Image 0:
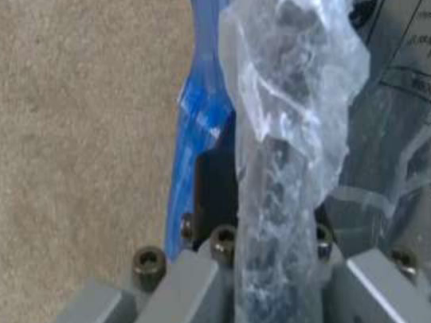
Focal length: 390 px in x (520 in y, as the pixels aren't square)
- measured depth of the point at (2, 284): 14.3 in
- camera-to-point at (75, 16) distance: 13.9 in
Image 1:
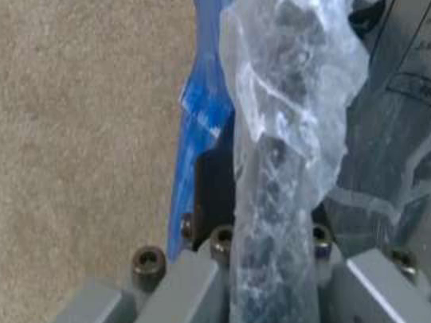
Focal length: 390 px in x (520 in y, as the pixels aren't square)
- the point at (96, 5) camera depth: 13.8 in
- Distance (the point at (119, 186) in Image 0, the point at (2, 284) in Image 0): 5.2 in
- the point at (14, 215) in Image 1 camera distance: 14.1 in
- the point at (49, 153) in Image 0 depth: 14.1 in
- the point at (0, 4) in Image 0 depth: 14.0 in
